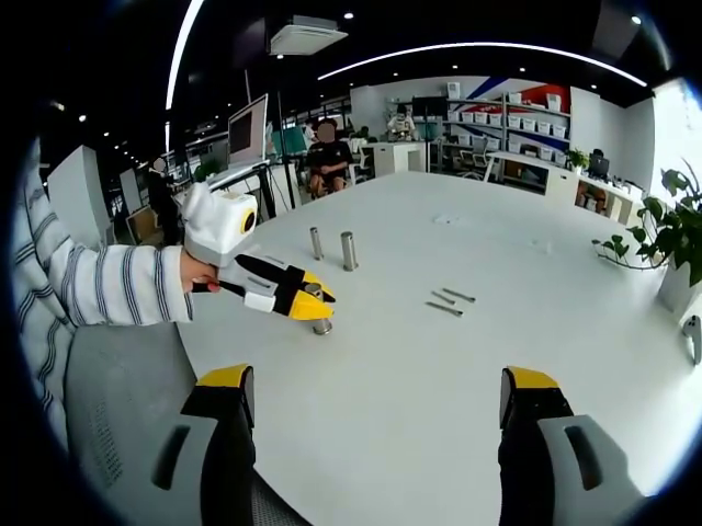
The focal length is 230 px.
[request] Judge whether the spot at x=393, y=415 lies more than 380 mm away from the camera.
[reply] nope
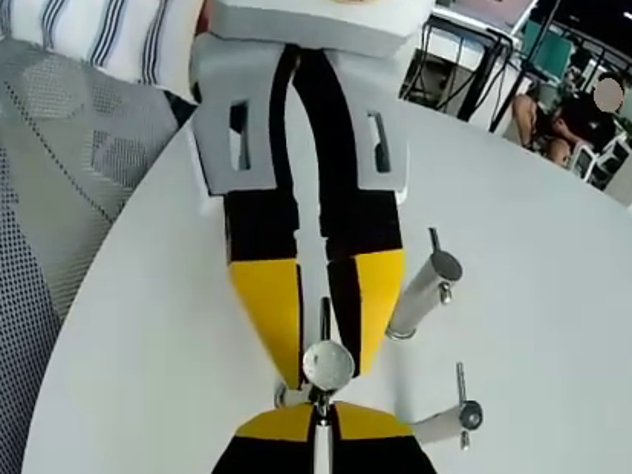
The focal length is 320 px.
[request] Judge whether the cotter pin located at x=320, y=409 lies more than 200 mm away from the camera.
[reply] nope
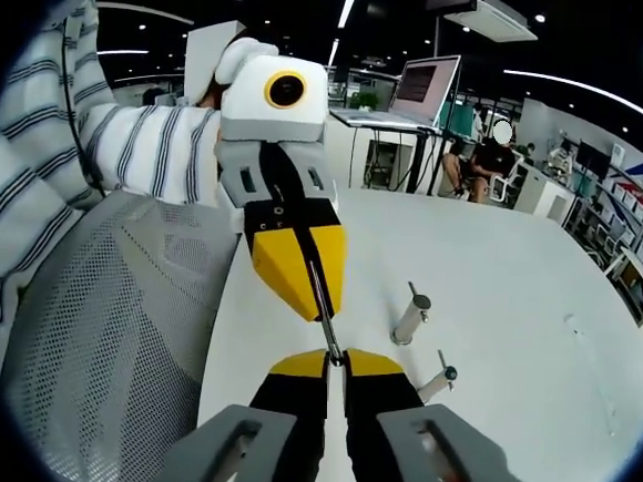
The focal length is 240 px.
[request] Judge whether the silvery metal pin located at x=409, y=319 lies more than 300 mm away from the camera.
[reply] nope
